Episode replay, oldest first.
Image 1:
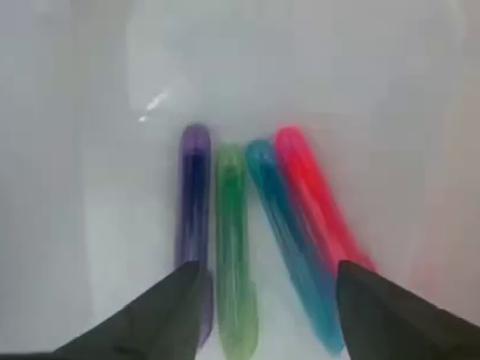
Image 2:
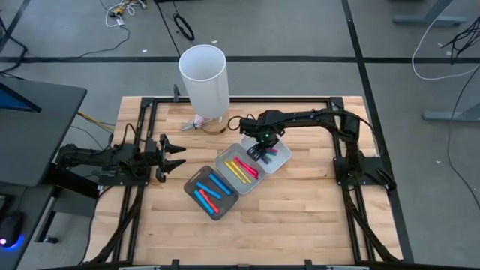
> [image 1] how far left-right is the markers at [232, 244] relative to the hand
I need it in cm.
Approximately 1.1 cm left.
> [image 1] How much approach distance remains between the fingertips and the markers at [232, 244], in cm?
Estimated 2.5 cm.
